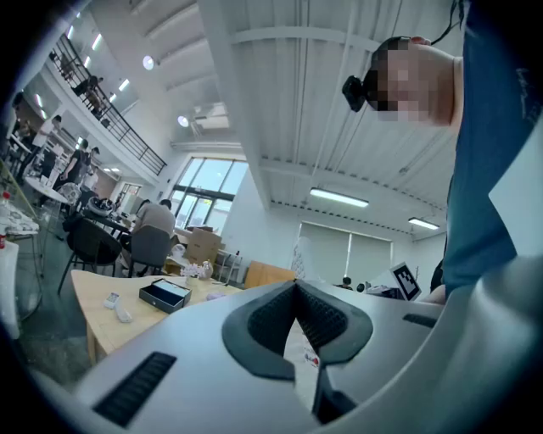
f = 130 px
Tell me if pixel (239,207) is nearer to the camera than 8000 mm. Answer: yes
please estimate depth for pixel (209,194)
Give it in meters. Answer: 4.669 m from the camera.
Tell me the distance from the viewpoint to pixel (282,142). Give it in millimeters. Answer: It's roughly 1945 mm from the lens.
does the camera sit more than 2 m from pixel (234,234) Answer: yes
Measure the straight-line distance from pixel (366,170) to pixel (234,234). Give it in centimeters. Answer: About 392.1 cm apart.
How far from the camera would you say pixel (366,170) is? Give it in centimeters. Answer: The camera is 190.8 cm from pixel (366,170).
